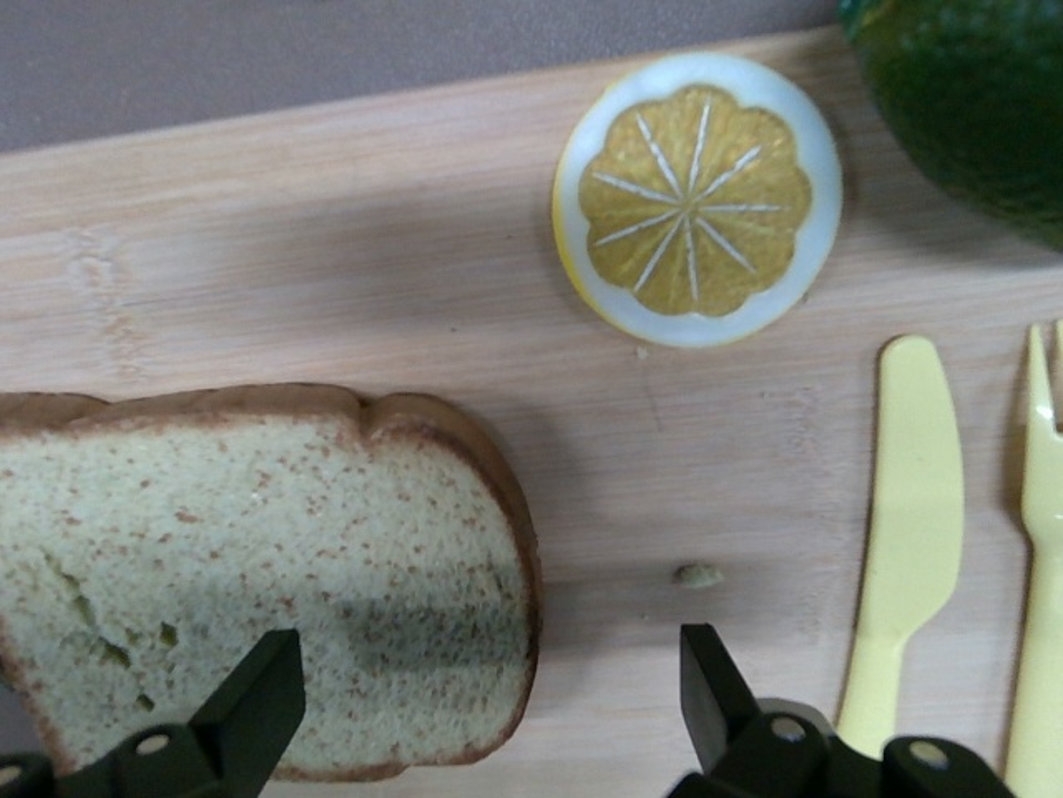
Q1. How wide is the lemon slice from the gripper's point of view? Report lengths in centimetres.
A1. 5.8

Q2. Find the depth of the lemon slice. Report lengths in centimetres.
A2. 12.9

